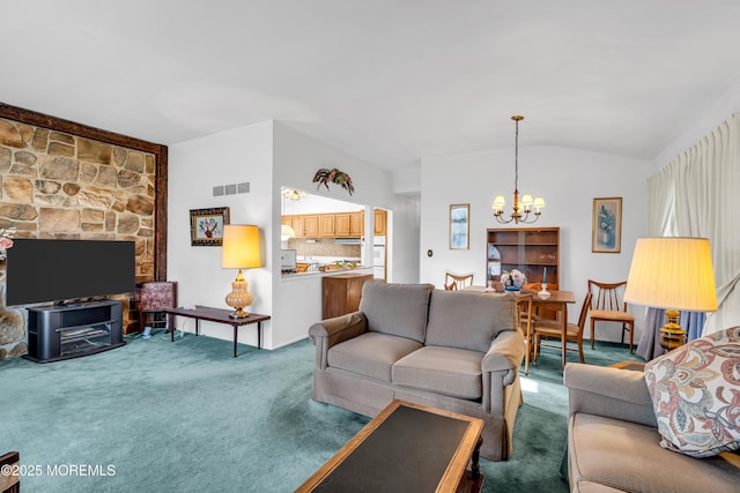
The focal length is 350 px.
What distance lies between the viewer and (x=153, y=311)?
4.93m

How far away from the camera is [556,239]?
5.09m

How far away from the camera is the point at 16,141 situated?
3916 mm

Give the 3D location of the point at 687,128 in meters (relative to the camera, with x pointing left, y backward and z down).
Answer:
(-3.16, -3.49, -1.18)

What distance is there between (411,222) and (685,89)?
17.4 ft

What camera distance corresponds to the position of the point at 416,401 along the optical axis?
7.90 ft

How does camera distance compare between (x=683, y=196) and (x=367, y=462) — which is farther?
(x=683, y=196)

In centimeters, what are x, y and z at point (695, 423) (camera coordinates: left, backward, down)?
(-130, -139, 70)

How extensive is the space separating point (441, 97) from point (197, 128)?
316 cm

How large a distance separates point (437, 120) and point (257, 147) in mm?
2251

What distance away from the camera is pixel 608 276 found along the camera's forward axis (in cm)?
489

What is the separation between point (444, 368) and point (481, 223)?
12.2 ft

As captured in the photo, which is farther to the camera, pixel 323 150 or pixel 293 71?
pixel 323 150

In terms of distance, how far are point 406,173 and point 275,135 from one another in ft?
10.6

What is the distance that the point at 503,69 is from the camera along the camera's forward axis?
2.89 meters

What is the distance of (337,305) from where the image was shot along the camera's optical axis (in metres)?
5.14

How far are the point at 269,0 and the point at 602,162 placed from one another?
4.77 meters

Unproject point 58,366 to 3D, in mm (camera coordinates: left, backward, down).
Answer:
(3256, -3660, 1256)

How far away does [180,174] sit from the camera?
17.0 ft

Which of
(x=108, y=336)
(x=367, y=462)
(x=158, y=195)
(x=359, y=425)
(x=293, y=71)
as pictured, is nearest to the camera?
(x=367, y=462)

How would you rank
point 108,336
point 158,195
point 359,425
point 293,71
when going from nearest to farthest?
point 359,425 → point 293,71 → point 108,336 → point 158,195

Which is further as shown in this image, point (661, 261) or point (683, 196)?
point (683, 196)

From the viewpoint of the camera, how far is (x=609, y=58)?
8.45 feet
